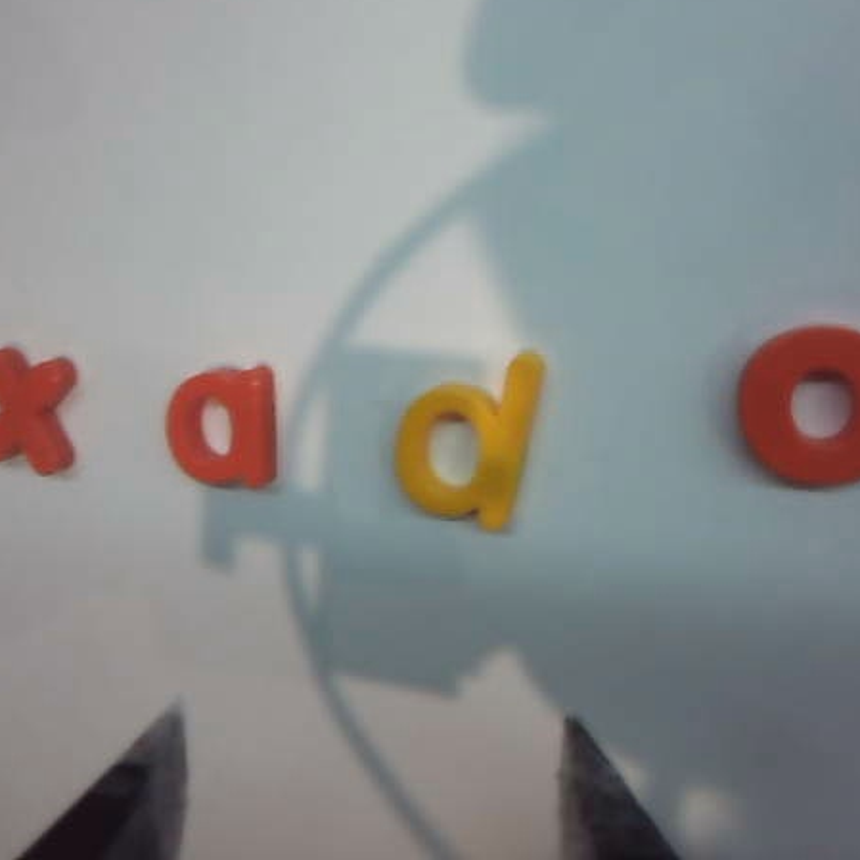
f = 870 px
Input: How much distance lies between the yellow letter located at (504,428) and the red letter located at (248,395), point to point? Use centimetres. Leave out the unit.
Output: 4.9
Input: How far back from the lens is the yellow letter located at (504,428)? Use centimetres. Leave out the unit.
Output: 14.7
